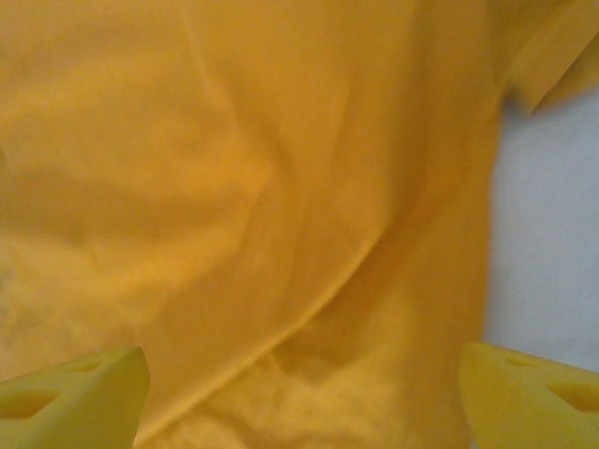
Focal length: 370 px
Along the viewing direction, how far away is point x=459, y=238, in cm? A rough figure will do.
19 cm.
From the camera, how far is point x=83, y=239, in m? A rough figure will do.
0.29 m.
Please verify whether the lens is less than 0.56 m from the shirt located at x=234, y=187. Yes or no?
Yes.
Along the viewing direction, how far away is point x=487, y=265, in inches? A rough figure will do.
7 in.
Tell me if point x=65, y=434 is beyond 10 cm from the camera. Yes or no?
No.
